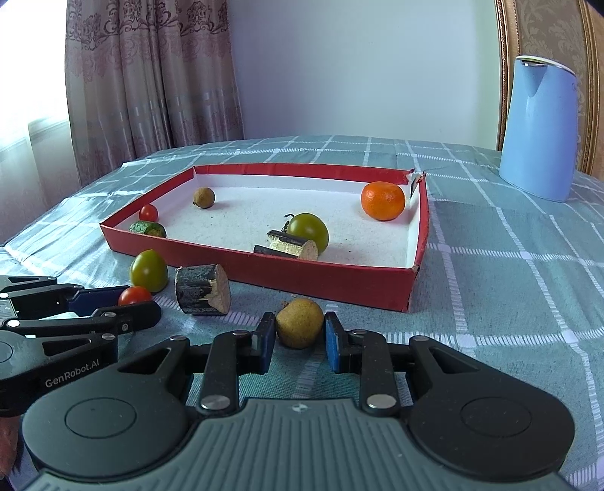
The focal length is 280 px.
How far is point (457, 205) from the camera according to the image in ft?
0.983

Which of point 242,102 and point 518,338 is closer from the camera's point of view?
point 518,338

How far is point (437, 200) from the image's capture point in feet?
1.031

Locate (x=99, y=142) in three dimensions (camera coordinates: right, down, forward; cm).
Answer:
(-77.3, -42.2, 82.0)

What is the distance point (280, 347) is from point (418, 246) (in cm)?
12.0

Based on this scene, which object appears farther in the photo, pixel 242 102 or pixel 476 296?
pixel 242 102

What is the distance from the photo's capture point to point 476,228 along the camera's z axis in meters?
0.254

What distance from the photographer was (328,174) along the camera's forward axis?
336 millimetres

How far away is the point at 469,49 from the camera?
0.688 metres

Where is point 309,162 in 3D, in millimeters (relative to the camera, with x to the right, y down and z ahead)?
(16, -158, 476)

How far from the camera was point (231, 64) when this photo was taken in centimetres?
118.7

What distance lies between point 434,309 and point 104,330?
20.5cm

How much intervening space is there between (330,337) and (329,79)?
1.217 meters

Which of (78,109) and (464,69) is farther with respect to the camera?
(464,69)

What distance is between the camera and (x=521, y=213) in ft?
0.905

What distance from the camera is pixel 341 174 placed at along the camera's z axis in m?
0.330

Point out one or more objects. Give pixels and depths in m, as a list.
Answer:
- small rough yellow-brown longan-like fruit (299, 328): 0.130 m

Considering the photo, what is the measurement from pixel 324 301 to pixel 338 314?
1.5 centimetres
